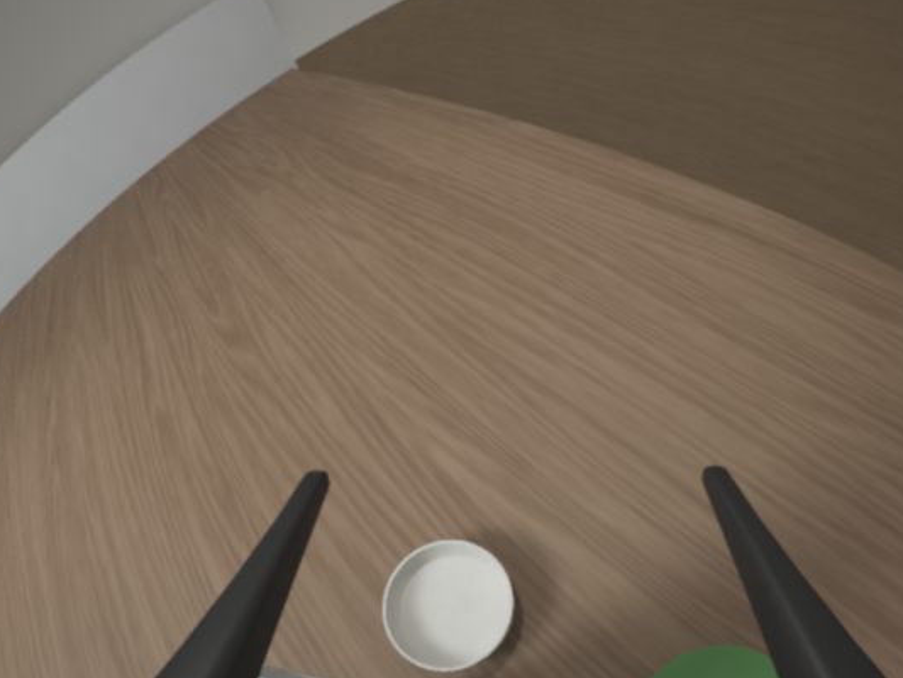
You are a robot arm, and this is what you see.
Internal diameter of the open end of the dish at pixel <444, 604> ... 0.06m
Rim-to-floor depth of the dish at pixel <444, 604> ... 0.01m
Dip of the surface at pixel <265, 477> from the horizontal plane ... 0°
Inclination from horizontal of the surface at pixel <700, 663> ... 0°
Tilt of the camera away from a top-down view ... 44°
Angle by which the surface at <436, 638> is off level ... 0°
